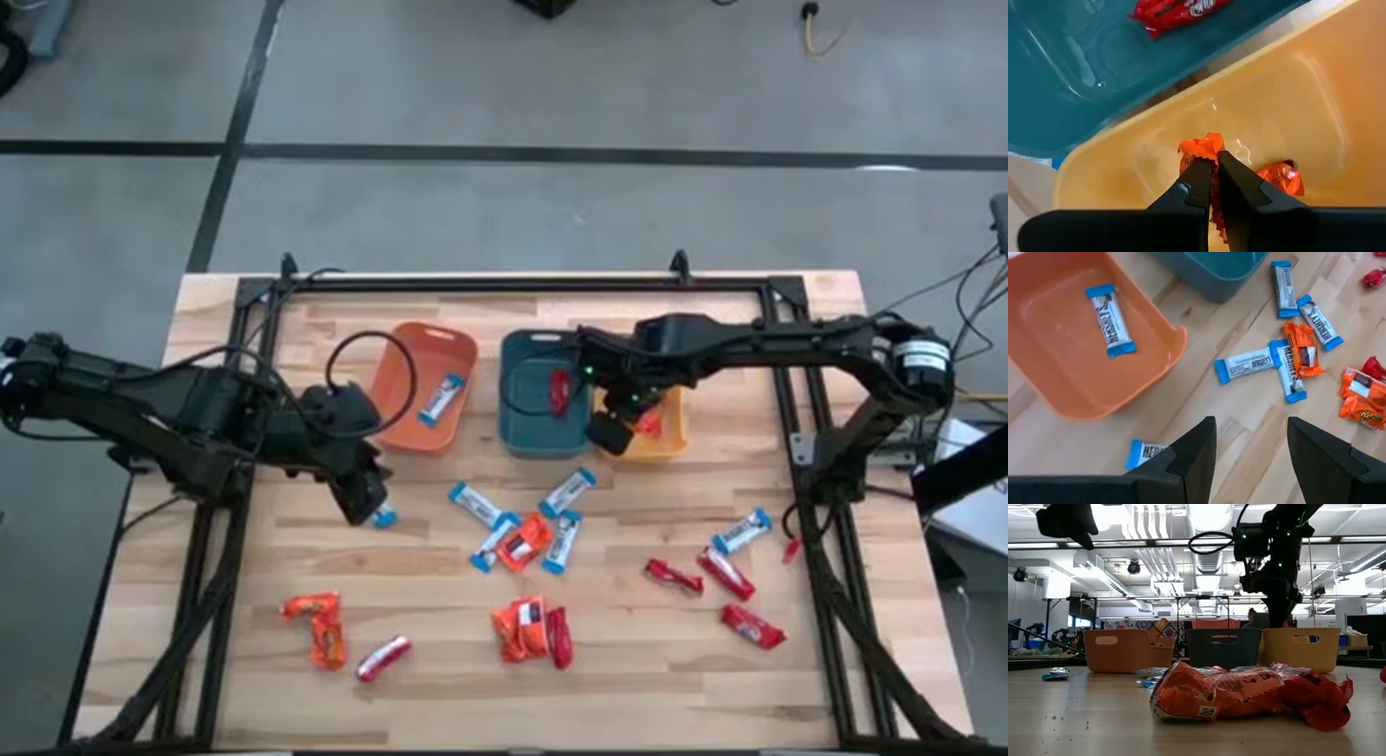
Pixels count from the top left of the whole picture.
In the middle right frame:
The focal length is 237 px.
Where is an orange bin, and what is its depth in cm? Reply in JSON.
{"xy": [1062, 347], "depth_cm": 28.6}
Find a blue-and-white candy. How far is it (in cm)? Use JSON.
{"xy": [1146, 450], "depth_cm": 28.2}
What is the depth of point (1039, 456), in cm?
26.5
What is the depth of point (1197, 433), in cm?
8.5
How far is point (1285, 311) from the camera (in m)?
0.360
